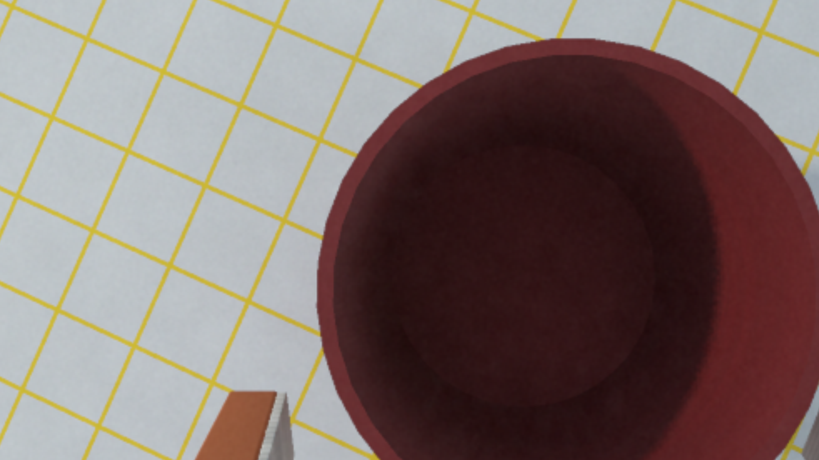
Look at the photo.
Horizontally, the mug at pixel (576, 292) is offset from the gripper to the right.
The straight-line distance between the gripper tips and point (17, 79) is 21.1 centimetres.
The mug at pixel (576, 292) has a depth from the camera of 19.5 centimetres.
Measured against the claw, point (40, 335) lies left.
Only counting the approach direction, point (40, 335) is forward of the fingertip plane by 8.1 centimetres.
